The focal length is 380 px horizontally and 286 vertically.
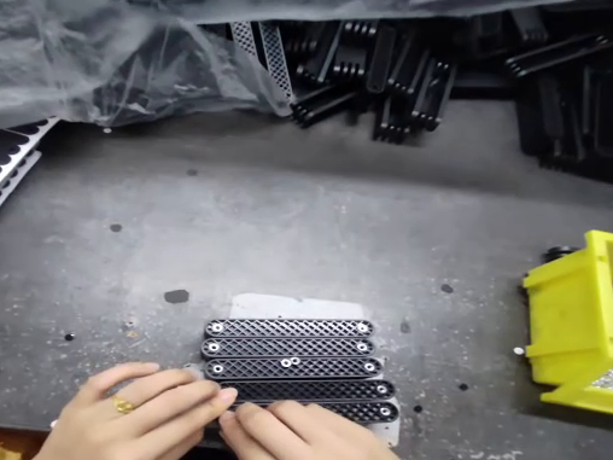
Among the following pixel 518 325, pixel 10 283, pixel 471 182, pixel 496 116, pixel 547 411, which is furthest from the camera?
pixel 496 116

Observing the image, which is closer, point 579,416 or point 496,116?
point 579,416

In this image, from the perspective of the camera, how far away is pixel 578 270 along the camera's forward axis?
0.373 metres

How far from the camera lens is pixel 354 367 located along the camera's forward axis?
11.18 inches

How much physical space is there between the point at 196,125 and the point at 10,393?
1.322ft

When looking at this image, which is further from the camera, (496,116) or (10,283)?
(496,116)

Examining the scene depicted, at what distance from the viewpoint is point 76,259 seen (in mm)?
314

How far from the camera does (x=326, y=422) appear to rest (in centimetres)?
19.8

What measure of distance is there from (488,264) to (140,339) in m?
0.354

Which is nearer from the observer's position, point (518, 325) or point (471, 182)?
point (518, 325)

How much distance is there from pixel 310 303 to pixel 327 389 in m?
0.106

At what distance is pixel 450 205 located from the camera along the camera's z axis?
1.554ft

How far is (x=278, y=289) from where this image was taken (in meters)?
0.350

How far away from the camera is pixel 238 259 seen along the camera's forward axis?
0.359 meters

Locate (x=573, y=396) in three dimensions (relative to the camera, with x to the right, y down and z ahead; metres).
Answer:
(0.201, 0.168, 0.312)

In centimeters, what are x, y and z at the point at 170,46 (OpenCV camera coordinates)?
(-12.9, -21.5, 39.6)

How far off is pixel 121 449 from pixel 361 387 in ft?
0.585

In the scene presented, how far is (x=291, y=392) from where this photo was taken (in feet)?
0.841

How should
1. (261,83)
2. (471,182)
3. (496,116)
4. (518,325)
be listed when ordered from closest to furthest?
(518,325), (261,83), (471,182), (496,116)

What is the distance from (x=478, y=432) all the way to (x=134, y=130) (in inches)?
20.10

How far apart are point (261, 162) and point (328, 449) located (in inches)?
14.38

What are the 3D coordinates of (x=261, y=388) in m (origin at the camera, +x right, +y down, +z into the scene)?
(-0.030, 0.149, 0.252)

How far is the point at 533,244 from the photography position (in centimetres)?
46.8
